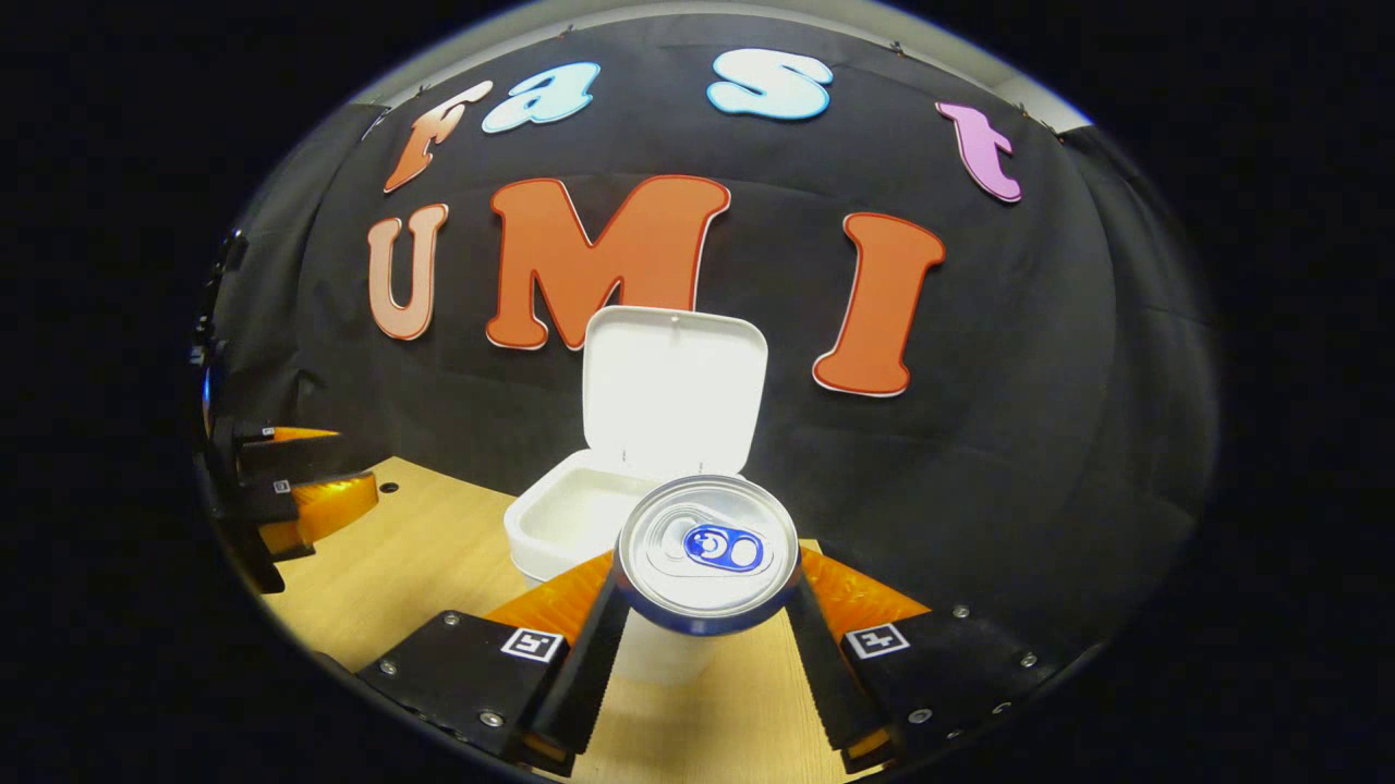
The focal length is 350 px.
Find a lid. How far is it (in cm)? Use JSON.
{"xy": [670, 360], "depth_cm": 34.6}
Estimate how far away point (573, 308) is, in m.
0.442
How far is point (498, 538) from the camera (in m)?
0.498
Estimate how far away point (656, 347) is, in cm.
34.2
